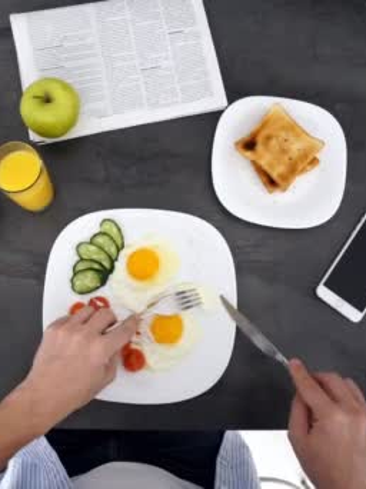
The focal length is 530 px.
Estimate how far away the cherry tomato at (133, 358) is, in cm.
97.4
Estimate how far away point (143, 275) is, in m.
1.009
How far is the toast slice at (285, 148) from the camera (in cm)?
101.4
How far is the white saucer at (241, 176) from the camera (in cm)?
103.9
